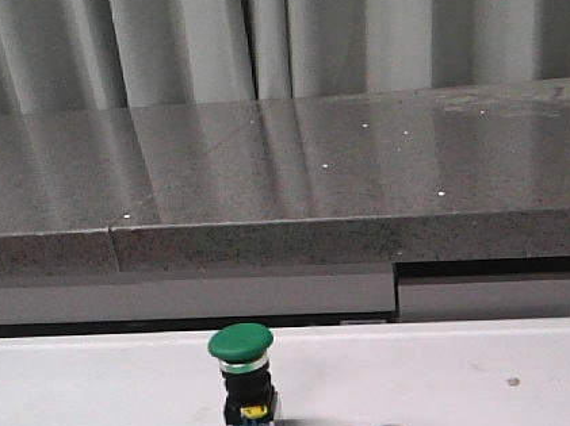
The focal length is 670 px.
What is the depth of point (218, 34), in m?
1.097
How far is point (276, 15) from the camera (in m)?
1.085
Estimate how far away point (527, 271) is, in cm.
54.0
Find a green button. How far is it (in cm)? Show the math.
Pixel: (238, 342)
Edges: (209, 343), (271, 343)
Apparent span = 271 − 209 = 62 px
True span ≈ 3.7 cm
Distance from the camera = focal length × true span ÷ apparent span = 670 × 3.7 ÷ 62 = 40.0 cm
